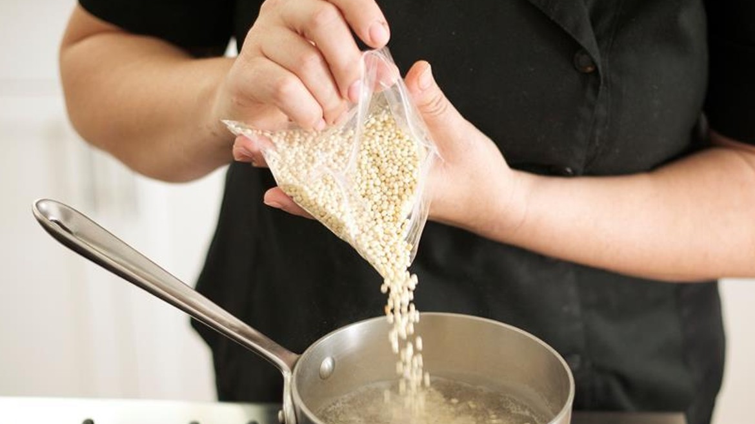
Query: Quick question, how long is the saucepan handle at [161, 286], in cm? Digits only.
Result: 18.6
Query: How much jaw opening does the clear plastic bag at [361, 168] require, in cm? Digits only.
Result: 10.4
Query: Checking: how far is the saucepan handle at [161, 286] from my camera right now, in cm? Digits only.
Result: 94.1
Query: How far off is the clear plastic bag at [361, 168] from whoever took this picture, in cm? Digits only.
Result: 105.5
